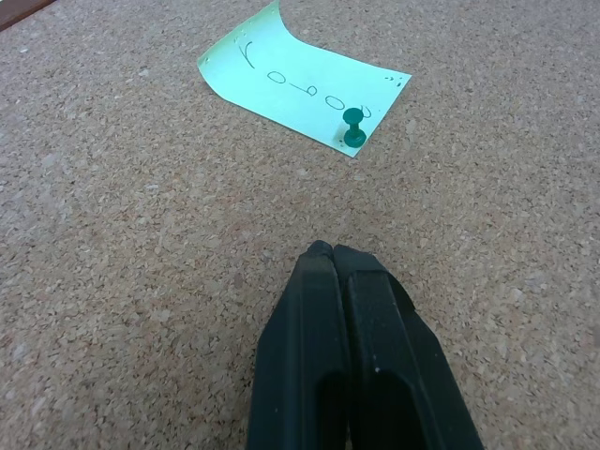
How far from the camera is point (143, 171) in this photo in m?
0.123

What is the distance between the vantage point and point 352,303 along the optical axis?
69 millimetres

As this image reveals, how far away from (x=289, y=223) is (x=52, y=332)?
7.0 centimetres

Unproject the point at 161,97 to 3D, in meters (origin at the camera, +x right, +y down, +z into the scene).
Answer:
(-0.054, -0.051, 0.144)

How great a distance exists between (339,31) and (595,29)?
0.403 feet

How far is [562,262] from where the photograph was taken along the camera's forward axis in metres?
0.107

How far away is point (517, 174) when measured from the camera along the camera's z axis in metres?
0.124

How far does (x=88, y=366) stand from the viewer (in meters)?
0.090

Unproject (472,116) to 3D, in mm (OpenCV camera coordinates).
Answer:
(66, -43, 140)

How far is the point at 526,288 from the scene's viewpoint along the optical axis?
0.336 ft

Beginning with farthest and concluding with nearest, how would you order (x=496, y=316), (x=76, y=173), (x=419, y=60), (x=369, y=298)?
(x=419, y=60), (x=76, y=173), (x=496, y=316), (x=369, y=298)

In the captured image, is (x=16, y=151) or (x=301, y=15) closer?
(x=16, y=151)

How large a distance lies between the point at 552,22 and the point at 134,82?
0.197m

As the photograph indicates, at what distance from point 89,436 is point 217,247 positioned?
54 mm

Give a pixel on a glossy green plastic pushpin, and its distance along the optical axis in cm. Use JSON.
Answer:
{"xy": [353, 129], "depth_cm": 12.8}

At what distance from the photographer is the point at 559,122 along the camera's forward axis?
13.9 cm

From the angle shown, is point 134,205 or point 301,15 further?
point 301,15

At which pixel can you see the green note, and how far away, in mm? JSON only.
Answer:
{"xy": [301, 82], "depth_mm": 148}

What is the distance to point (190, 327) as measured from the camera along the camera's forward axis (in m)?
0.096
